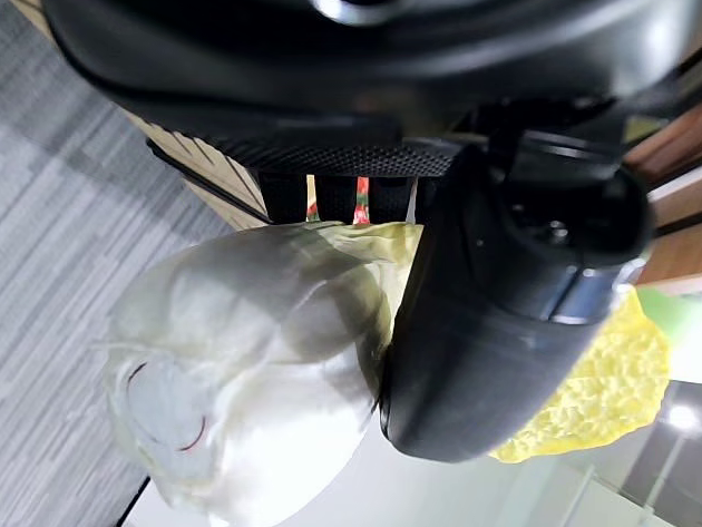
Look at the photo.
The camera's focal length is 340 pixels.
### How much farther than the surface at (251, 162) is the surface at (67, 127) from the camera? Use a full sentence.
The camera's distance to the surface at (67, 127) is greater than its distance to the surface at (251, 162) by 31.9 inches.

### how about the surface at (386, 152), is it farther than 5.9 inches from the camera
no

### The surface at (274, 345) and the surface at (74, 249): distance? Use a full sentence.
A string stretched from the surface at (274, 345) to the surface at (74, 249) would measure 50.5 inches.

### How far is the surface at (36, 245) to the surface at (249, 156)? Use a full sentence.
The segment joining the surface at (36, 245) and the surface at (249, 156) has a length of 48.1 inches.

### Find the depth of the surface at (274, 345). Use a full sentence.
The camera depth at the surface at (274, 345) is 3.1 inches.

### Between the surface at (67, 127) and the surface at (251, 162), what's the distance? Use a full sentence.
The 3D distance between the surface at (67, 127) and the surface at (251, 162) comes to 43.6 inches.

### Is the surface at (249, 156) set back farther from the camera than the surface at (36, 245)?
no

